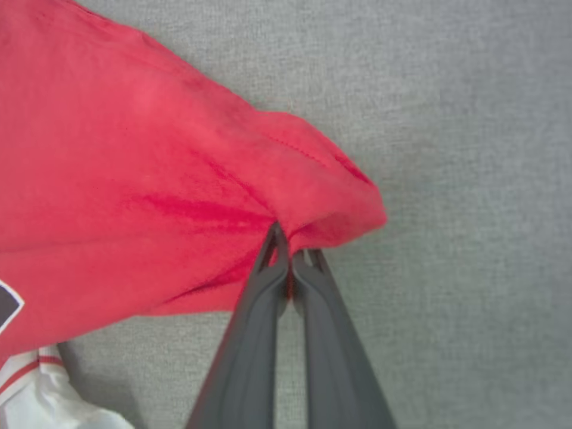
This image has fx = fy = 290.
Camera distance of the point at (168,261)?
[a] 481 mm [b] 137 mm [c] 257 mm
b
Camera distance of the point at (535,251)?
[a] 65 mm [b] 124 mm [c] 236 mm [d] 34 mm
b
How far away does the point at (400,201) sit from the point where this was shot?
[a] 66 mm [b] 132 mm [c] 265 mm
b
Is the point at (447,393) less than 200 mm out from the lens?
[a] Yes [b] No
a
i need the depth for the point at (99,152)
[a] 292 mm [b] 571 mm [c] 149 mm
c
